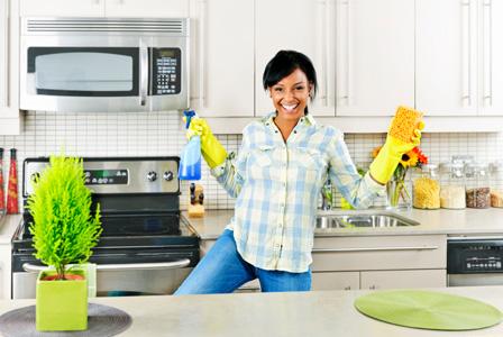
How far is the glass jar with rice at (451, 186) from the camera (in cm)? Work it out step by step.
Endpoints: (452, 163), (453, 209)
True span ≈ 25.7 cm
Apparent span = √((453 - 452)² + (209 - 163)²) = 46 px
Focal length ≈ 690 px
Distance from the camera = focal length × true span / apparent span = 690 × 25.7 / 46 = 385.5 cm
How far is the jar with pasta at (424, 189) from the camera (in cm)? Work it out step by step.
Endpoints: (427, 164), (427, 209)
True span ≈ 24.8 cm
Apparent span = 209 - 164 = 45 px
Distance from the camera = focal length × true span / apparent span = 690 × 24.8 / 45 = 380.3 cm
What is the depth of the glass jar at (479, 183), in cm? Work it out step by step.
Endpoints: (476, 163), (478, 208)
True span ≈ 25.7 cm
Apparent span = √((478 - 476)² + (208 - 163)²) = 45 px
Distance from the camera = focal length × true span / apparent span = 690 × 25.7 / 45 = 394.1 cm
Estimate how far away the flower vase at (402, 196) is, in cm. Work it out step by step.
Endpoints: (405, 179), (405, 210)
True span ≈ 16.6 cm
Apparent span = 210 - 179 = 31 px
Distance from the camera = focal length × true span / apparent span = 690 × 16.6 / 31 = 369.5 cm
